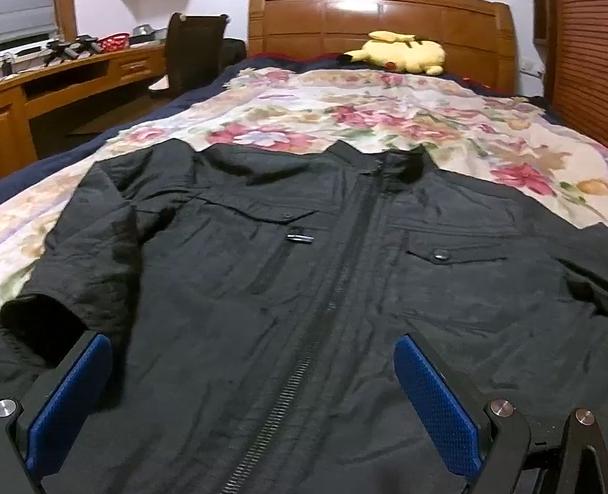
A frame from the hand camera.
Looking at the surface at (370, 156) and the surface at (461, 13), the camera sits closer to the surface at (370, 156).
The camera is separated from the surface at (268, 88) by 109.5 centimeters.
As for the surface at (459, 9) and the surface at (334, 461), the farther away is the surface at (459, 9).
